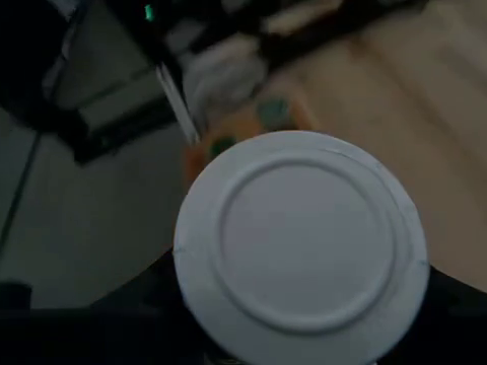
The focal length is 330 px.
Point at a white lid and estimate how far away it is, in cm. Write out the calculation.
Position in the image: (300, 262)
Opposite edges: (174, 249), (424, 246)
Span in pixels = √((424 − 174)² + (249 − 246)²) = 250 px
Physical span ≈ 4.8 cm
Depth = focal length × physical span / span in pixels = 330 × 4.8 / 250 = 6.3 cm
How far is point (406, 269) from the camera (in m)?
0.061
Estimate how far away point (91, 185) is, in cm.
210.5
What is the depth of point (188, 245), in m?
0.064
